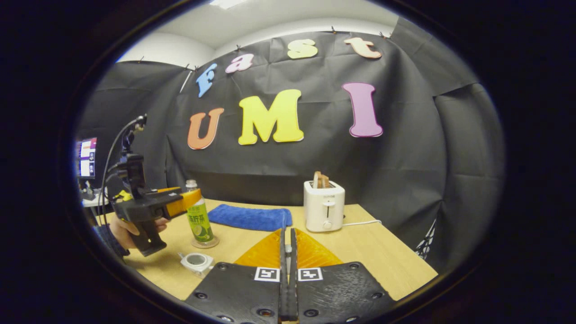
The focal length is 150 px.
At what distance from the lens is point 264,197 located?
2.320 ft

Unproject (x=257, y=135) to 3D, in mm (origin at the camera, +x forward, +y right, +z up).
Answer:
(705, -158, 167)

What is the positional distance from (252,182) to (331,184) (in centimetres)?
39.2

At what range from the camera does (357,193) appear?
615mm

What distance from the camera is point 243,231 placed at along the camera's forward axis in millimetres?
439

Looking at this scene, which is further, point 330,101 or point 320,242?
point 330,101

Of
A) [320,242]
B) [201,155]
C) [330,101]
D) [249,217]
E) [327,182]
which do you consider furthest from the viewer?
[201,155]

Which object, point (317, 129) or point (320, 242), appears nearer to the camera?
point (320, 242)

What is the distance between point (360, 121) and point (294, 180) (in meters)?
0.423

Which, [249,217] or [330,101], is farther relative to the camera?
[330,101]

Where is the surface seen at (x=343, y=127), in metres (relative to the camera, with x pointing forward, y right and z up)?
(0.572, 0.236, 0.185)

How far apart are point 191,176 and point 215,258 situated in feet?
2.416

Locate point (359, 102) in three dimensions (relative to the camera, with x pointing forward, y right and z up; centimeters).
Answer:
(52.8, 31.4, 31.4)

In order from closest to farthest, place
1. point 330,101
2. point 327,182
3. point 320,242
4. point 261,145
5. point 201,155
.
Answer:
point 320,242 < point 327,182 < point 330,101 < point 261,145 < point 201,155

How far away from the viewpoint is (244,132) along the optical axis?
71.8 centimetres

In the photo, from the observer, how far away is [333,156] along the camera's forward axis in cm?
60.5

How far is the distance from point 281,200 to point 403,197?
0.595 meters

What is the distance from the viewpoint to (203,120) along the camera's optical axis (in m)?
0.798

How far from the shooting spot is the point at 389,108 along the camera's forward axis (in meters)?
0.486

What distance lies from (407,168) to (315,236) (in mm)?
501

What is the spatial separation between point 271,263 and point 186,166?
39.54 inches

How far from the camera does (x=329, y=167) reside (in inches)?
24.26

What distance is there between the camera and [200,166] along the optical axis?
0.779 m
